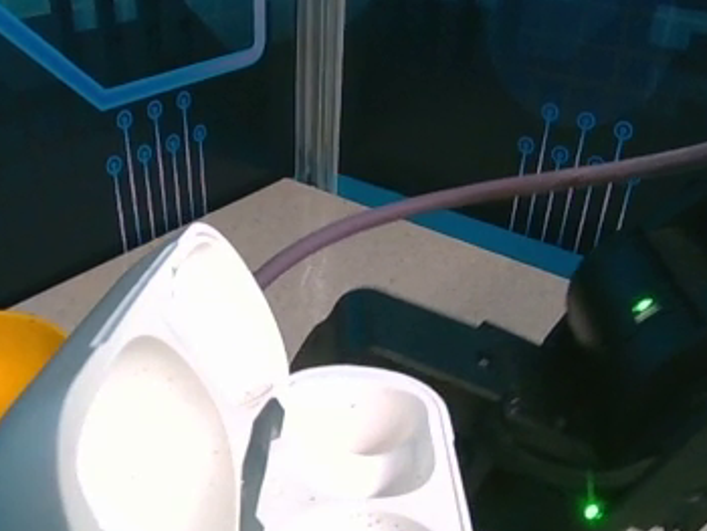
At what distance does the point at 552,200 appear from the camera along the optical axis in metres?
0.804

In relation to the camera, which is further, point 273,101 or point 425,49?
point 273,101

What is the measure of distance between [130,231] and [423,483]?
0.730 m

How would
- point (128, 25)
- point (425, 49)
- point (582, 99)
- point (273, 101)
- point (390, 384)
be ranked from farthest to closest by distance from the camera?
point (273, 101) → point (425, 49) → point (582, 99) → point (128, 25) → point (390, 384)

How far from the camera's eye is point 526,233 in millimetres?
838

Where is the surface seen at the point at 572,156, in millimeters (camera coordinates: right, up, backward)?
(213, 106, -777)

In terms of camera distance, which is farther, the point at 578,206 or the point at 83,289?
the point at 578,206

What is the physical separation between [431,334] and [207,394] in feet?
0.579

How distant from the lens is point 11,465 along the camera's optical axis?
5.0 cm

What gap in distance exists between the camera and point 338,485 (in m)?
0.078

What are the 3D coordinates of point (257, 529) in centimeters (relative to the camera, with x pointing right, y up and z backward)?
(-0.8, -2.3, -6.7)

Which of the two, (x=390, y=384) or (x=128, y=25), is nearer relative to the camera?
(x=390, y=384)

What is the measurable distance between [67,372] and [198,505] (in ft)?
0.049

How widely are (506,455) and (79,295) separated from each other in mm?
539

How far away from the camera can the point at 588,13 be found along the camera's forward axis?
2.349 ft

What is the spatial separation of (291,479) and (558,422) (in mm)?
172

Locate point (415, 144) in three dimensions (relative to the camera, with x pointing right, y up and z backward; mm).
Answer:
(68, 133, -882)

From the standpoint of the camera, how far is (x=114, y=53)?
688mm

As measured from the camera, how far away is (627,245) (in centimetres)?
25.2

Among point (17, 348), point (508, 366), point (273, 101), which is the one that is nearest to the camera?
point (508, 366)

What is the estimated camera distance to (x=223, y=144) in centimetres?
83.6

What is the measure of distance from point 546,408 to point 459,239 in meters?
0.633

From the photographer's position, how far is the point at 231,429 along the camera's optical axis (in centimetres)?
7.3
